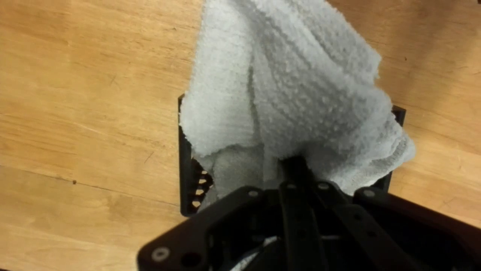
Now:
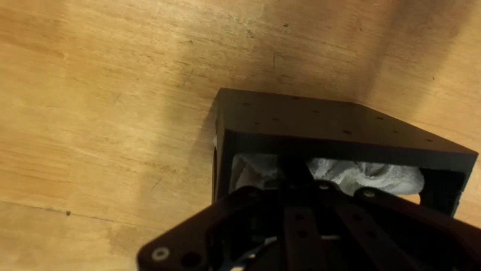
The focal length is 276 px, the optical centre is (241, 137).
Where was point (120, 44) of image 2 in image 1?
[114, 32]
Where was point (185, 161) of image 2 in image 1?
[172, 137]
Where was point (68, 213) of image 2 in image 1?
[74, 182]
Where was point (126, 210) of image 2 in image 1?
[123, 181]
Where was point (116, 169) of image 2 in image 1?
[114, 143]
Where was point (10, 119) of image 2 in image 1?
[26, 98]
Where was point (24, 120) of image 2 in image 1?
[38, 99]
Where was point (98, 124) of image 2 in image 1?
[98, 103]
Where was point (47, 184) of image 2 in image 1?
[56, 156]
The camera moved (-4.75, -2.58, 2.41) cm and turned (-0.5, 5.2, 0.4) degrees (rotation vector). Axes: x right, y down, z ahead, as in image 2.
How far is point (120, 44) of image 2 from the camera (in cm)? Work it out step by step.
In image 1: (114, 32)
Lens distortion: small
Without the rotation = (114, 32) rotated by (0.5, -5.2, -0.4) degrees = (81, 25)
Shift in x = 81 − 120 = -39 px
Pixels from centre = 81 − 241 = -160 px
Depth = (focal length × move right − pixels from centre × move ahead) ÷ shift = (276 × (-4.75) − (-160) × 2.41) ÷ (-39) = (-1311 − (-385.6)) ÷ (-39) = -925.4 ÷ (-39) = 23.7 cm
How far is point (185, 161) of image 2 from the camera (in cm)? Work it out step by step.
In image 1: (172, 137)
Lens distortion: small
Without the rotation = (172, 137) rotated by (0.5, -5.2, -0.4) degrees = (145, 135)
Shift in x = 145 − 185 = -40 px
Pixels from centre = 145 − 241 = -96 px
Depth = (focal length × move right − pixels from centre × move ahead) ÷ shift = (276 × (-4.75) − (-96) × 2.41) ÷ (-40) = (-1311 − (-231.36)) ÷ (-40) = -1079.64 ÷ (-40) = 27.0 cm
